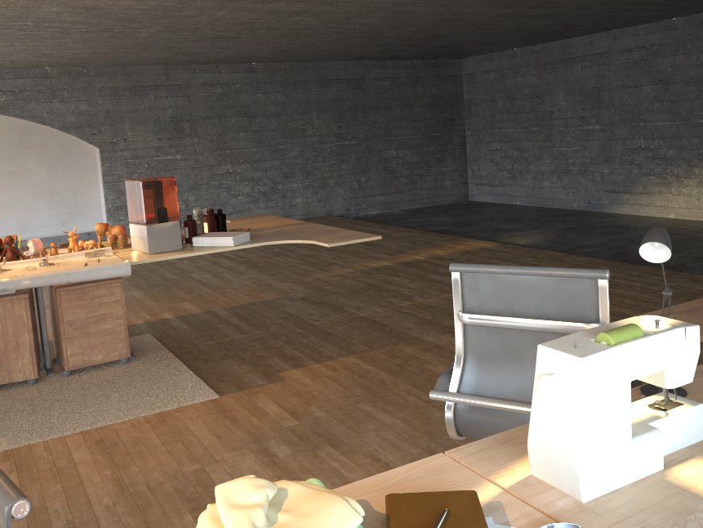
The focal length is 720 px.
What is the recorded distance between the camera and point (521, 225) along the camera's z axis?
994cm

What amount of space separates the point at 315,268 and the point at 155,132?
171 inches

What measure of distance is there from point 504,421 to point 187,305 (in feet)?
15.0

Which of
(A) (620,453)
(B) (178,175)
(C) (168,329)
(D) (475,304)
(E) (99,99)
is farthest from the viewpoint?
(B) (178,175)

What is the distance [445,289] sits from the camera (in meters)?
6.16

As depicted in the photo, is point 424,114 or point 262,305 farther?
point 424,114

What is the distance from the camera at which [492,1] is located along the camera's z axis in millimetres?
6683

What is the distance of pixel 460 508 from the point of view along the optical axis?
124 centimetres

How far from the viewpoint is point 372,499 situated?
1.37 metres

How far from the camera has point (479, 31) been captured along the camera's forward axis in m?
8.97

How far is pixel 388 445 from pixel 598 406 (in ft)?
6.89

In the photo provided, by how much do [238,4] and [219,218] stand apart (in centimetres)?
212

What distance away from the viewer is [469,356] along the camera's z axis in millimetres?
2128

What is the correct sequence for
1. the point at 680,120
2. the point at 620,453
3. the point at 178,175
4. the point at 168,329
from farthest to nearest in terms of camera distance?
1. the point at 178,175
2. the point at 680,120
3. the point at 168,329
4. the point at 620,453

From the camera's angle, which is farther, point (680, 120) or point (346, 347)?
point (680, 120)

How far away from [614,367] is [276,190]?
10394 millimetres

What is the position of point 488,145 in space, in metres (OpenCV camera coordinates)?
(2.43, -2.09, 12.63)

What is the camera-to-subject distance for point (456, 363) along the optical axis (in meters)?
2.14

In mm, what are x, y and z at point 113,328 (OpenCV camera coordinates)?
(-1517, 410, 4627)

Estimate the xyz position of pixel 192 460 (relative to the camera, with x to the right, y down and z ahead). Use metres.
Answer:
(-0.71, 0.87, 3.29)

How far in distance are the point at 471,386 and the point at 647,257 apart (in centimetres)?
67

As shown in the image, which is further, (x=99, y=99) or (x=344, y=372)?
(x=99, y=99)

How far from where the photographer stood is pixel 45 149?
10.0 m
